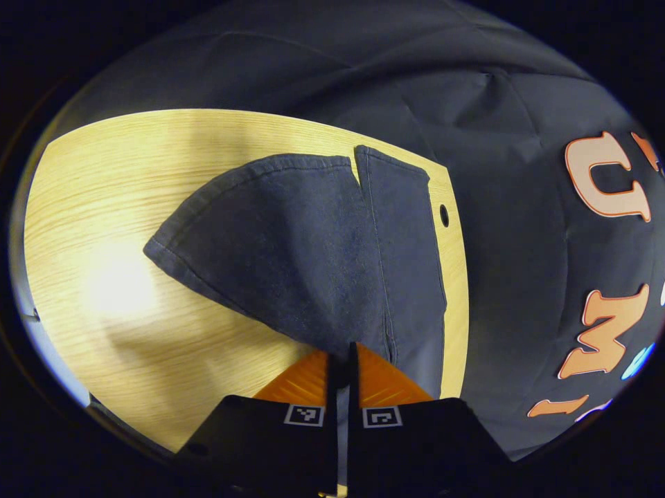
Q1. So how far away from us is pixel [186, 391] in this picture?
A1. Close to 10.1 centimetres.

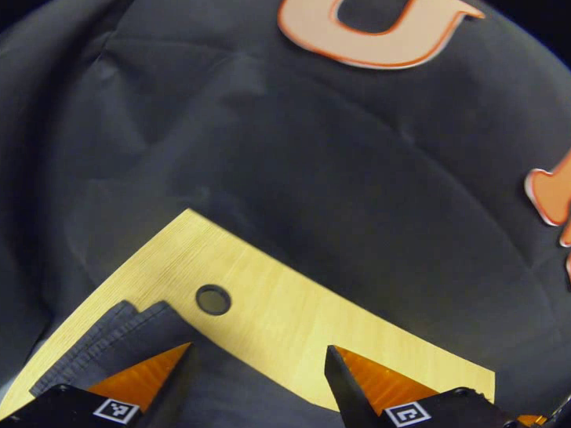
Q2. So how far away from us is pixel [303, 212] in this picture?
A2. Close to 47.5 centimetres.

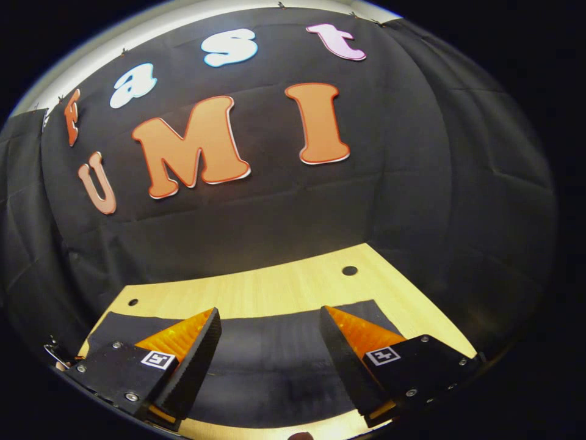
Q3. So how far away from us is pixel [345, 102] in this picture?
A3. Close to 51.1 centimetres.

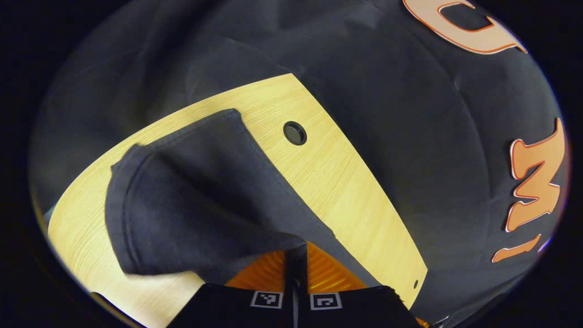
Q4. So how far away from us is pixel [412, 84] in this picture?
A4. Close to 32.4 centimetres.

